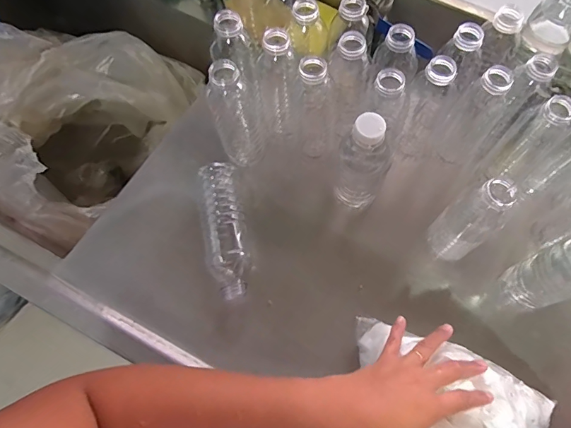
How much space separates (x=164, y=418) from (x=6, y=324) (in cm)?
138.0

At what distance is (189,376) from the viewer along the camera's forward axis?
355 millimetres

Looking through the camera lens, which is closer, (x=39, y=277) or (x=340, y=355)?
(x=340, y=355)

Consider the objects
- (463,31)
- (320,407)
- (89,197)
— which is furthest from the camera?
(89,197)

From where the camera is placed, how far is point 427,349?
0.39 m

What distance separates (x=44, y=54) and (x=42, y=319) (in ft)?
3.39

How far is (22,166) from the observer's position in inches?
26.42

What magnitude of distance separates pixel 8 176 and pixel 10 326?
1.01m

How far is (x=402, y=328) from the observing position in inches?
16.54

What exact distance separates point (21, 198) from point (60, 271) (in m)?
0.16

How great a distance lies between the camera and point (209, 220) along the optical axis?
1.706ft

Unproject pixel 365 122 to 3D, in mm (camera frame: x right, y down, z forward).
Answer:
(82, -91, 396)

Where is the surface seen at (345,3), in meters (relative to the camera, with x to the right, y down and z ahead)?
(0.075, -0.255, 0.482)

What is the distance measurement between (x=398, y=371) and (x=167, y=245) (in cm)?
34.1

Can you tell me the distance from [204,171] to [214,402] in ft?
0.97

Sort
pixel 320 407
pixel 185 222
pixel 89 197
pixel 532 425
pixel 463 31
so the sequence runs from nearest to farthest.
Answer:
pixel 320 407 → pixel 532 425 → pixel 463 31 → pixel 185 222 → pixel 89 197

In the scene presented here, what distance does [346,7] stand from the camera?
479 millimetres

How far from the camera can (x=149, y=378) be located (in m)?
0.35

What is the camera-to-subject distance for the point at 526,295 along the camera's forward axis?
0.47 m

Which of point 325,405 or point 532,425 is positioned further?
point 532,425

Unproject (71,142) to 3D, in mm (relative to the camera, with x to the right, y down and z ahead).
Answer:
(-482, -165, 989)

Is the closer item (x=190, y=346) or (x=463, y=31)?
(x=463, y=31)

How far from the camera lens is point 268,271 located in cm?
54.6
